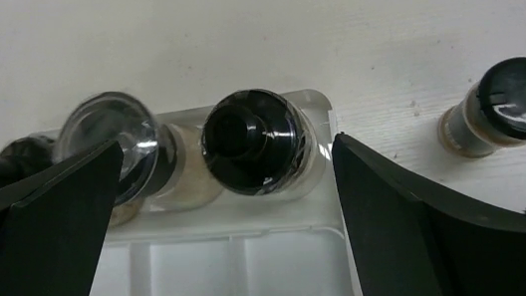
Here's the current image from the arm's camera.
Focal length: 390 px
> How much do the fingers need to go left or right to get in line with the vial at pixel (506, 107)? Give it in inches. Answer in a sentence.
The side offset from the fingertips to the vial at pixel (506, 107) works out to 5 inches to the right.
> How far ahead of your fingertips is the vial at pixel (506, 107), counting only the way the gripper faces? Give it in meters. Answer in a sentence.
For the fingertips to be even with the vial at pixel (506, 107), the arm must advance 0.03 meters.
